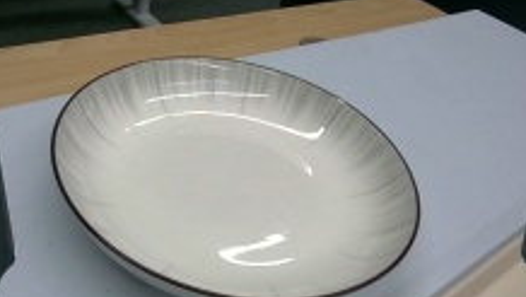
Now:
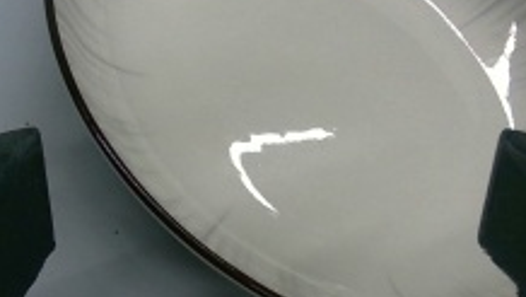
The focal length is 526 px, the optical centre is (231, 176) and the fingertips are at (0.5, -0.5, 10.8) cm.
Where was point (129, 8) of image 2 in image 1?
[97, 171]
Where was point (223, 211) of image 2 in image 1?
[170, 265]
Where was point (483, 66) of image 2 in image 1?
[329, 163]
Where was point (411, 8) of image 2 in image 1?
[275, 138]
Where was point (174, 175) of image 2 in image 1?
[138, 250]
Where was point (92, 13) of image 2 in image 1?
[76, 175]
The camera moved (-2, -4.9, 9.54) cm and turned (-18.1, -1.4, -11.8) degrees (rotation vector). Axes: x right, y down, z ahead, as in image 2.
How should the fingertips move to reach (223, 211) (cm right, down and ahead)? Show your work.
Same point in image 1: (170, 265)
Lens distortion: small
Corrected for the turn = (170, 265) rotated by (18.1, 1.4, 11.8) degrees = (183, 86)
Disparity in y = 86 - 211 = -125 px
Pixels from centre = 86 - 176 = -90 px
Depth = (focal length * move down - pixels from centre * move ahead) / disparity = (526 * (-4.9) - (-90) * 9.54) / (-125) = (-2577.4 - (-858.6)) / (-125) = -1718.8 / (-125) = 13.8 cm
Right of the camera = (x - centre x) * depth / focal length = (223 - 231) * 13.8 / 526 = -0.2 cm
Down from the camera = (y - centre y) * depth / focal length = (211 - 176) * 13.8 / 526 = 0.9 cm
From the fingertips = (right, down, depth) - fingertips = (-0.2, 0.9, 13.8) - (0.5, -0.5, 10.8) = (-0.7, 1.4, 3.0) cm
Would closing now pinch that exact spot? no
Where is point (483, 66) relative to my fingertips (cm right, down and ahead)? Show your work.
Same point in image 1: (329, 163)
Lens distortion: small
Corrected for the turn = (329, 163) rotated by (18.1, 1.4, 11.8) degrees = (366, 14)
Disparity in x = 366 - 483 = -117 px
Pixels from centre = 366 - 231 = 135 px
Depth = (focal length * move right - pixels from centre * move ahead) / disparity = (526 * (-2) - 135 * 9.54) / (-117) = (-1052 - 1287.9) / (-117) = -2339.9 / (-117) = 20.0 cm
Right of the camera = (x - centre x) * depth / focal length = (483 - 231) * 20.0 / 526 = 9.6 cm
Down from the camera = (y - centre y) * depth / focal length = (66 - 176) * 20.0 / 526 = -4.2 cm
From the fingertips = (right, down, depth) - fingertips = (9.6, -4.2, 20.0) - (0.5, -0.5, 10.8) = (9.1, -3.7, 9.2) cm
Would closing now pinch that exact spot? no
